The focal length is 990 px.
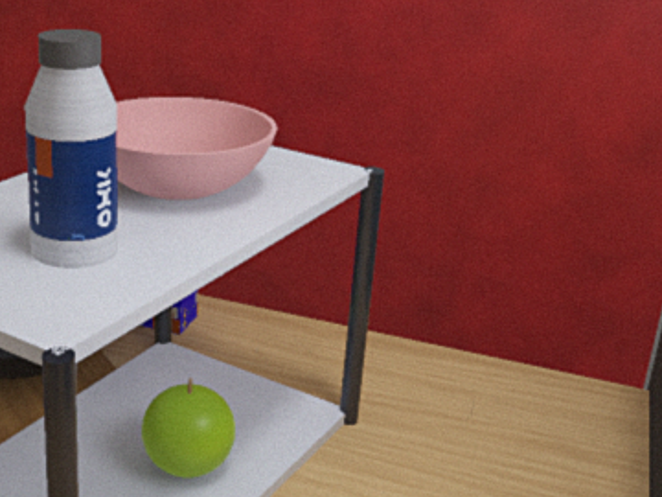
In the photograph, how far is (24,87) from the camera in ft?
3.805

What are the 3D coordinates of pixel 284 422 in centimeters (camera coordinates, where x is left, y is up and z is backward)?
(3.4, -12.5, -71.6)

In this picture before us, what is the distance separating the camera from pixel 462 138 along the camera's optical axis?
1.041 metres

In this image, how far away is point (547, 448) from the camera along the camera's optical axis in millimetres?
736

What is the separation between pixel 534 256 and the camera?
106.8 cm

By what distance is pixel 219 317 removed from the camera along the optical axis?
2.863 ft

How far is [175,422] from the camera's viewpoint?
0.618 metres

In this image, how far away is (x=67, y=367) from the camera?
0.410m

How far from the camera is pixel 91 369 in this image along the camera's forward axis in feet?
2.536

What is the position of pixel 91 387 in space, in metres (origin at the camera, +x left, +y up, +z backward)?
(0.180, -0.105, -0.733)

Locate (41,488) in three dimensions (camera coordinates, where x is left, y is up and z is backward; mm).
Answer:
(185, -154, -619)

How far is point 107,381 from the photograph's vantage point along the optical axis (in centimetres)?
74.2
